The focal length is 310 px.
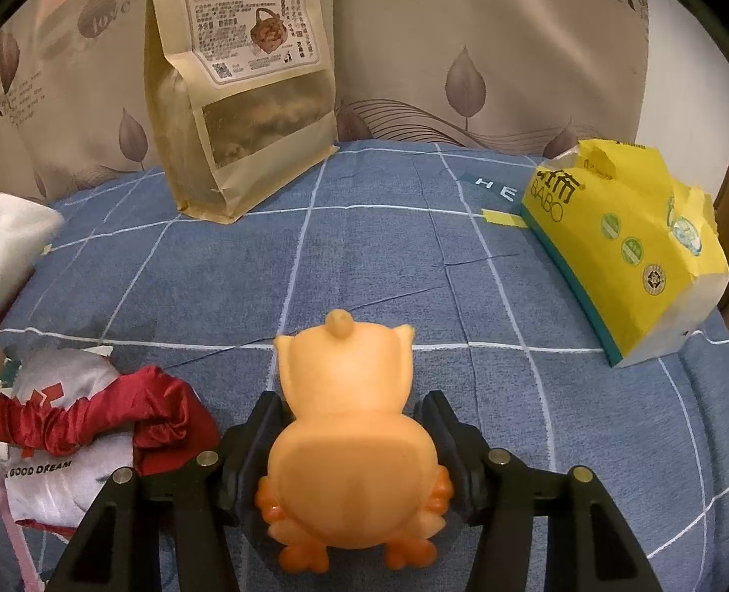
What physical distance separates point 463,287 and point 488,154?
0.241 m

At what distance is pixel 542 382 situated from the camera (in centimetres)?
12.5

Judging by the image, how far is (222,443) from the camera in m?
0.078

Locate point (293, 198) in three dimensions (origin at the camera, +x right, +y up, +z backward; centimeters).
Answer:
(-5.7, 8.0, -23.5)

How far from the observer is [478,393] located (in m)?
0.122

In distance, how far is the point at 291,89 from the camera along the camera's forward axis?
215mm

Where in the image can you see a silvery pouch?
(56, 479)

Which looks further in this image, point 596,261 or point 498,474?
point 596,261

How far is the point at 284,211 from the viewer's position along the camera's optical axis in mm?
221

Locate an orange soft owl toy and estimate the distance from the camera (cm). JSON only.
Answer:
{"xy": [353, 430], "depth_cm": 7.6}

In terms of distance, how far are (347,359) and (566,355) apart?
0.405 ft

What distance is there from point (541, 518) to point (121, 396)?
16.6cm

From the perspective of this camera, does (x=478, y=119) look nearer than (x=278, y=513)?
No

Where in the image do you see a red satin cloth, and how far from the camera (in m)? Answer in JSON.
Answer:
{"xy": [106, 415], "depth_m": 0.070}

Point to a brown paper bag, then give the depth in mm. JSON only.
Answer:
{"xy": [239, 123], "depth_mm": 182}

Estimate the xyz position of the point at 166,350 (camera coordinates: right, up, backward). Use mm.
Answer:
(-105, -27, -136)

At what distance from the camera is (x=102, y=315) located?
15.2cm

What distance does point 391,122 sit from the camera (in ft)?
1.071

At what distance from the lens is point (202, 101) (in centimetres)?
14.6

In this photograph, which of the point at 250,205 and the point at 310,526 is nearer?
the point at 310,526

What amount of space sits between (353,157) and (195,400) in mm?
273
